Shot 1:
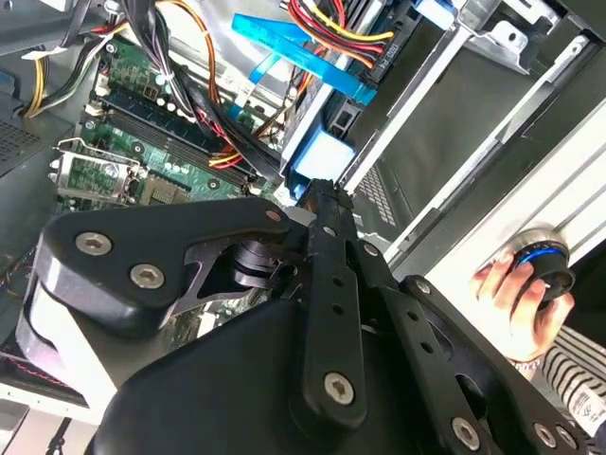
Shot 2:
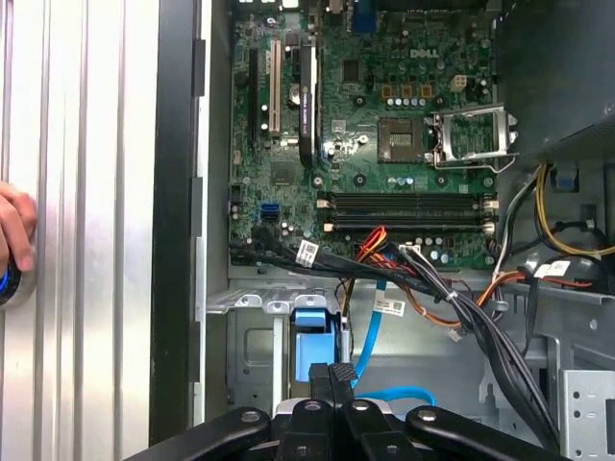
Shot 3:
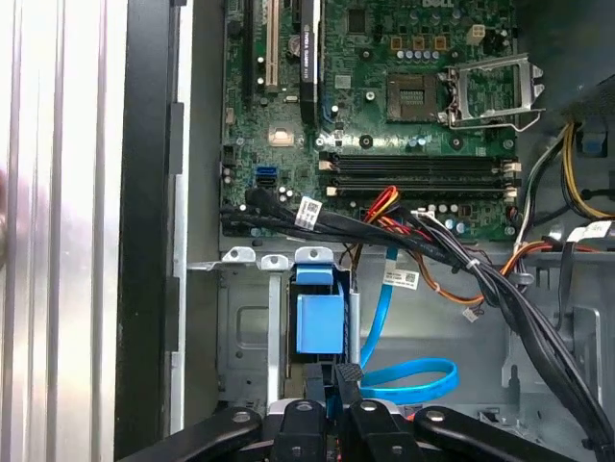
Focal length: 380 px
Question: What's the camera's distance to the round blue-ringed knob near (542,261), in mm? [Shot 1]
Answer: approx. 395 mm

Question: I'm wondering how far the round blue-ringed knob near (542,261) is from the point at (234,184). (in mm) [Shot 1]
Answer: approx. 330 mm

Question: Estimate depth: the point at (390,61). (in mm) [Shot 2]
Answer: approx. 361 mm

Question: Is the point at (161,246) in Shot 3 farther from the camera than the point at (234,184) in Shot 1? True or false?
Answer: false

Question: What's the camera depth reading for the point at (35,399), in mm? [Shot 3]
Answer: approx. 335 mm

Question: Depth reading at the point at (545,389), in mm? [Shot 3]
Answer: approx. 265 mm

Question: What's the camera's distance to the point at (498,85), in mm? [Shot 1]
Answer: approx. 219 mm

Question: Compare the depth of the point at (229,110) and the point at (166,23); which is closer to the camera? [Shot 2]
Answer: the point at (166,23)

